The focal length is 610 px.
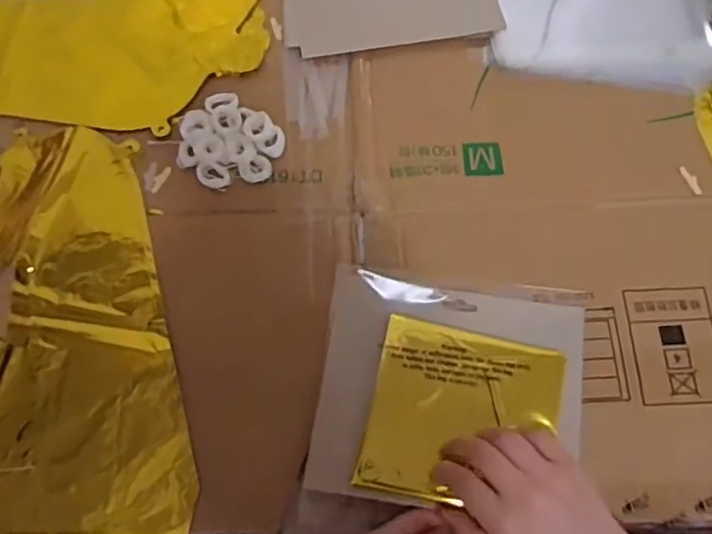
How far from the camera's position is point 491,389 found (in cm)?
45.9

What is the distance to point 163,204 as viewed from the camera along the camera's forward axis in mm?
523

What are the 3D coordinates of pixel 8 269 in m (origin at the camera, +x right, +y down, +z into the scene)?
(-0.286, 0.002, 0.505)

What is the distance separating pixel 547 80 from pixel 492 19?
3.15 inches

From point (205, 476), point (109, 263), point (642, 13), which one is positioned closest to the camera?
point (205, 476)

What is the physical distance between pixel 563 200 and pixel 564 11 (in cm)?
35.2

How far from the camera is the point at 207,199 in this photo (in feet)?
1.716

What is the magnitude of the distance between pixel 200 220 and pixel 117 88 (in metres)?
0.156

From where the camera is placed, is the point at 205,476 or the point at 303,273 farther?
the point at 303,273

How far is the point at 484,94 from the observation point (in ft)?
1.812

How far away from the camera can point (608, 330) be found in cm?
48.1

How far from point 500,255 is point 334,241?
138 mm

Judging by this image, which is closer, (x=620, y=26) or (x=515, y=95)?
(x=515, y=95)

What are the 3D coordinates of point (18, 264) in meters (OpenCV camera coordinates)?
(-0.278, -0.002, 0.506)

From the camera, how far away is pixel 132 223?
515 mm

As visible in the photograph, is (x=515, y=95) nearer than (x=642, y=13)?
Yes

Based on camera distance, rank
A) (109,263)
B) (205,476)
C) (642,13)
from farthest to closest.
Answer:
(642,13) > (109,263) > (205,476)

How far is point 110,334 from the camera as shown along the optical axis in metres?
0.481

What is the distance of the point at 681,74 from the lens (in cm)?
56.0

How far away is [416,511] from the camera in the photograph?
0.432m

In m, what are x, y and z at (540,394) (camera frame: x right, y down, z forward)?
(0.138, 0.096, 0.459)

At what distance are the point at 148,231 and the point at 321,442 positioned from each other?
22.8 centimetres

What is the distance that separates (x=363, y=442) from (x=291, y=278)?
0.143 m
